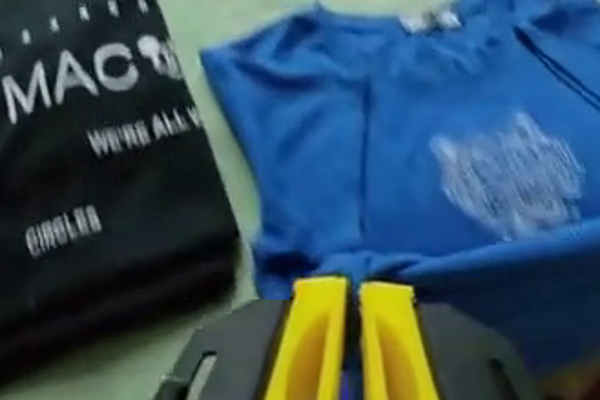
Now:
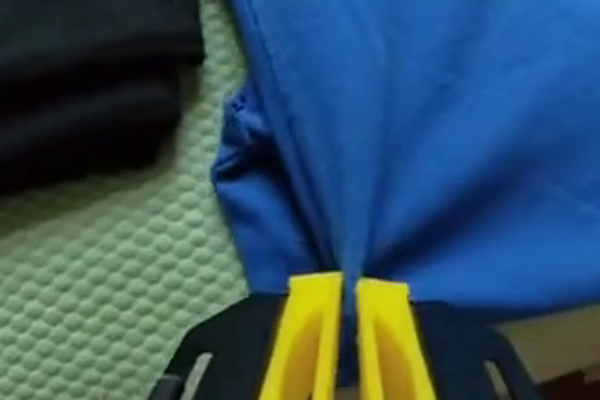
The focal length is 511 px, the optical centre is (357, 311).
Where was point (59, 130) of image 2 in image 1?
[177, 287]
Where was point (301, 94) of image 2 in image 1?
[297, 250]
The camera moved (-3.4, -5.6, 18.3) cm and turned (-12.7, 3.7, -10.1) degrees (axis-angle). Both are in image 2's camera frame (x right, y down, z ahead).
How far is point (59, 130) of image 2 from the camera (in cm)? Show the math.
Same point in image 1: (177, 287)
Lens distortion: too large to triangulate
Depth by eye ~ 17.3 cm
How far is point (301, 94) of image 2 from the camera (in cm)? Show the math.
Same point in image 1: (297, 250)
Lens distortion: too large to triangulate
Depth by eye ~ 20.5 cm
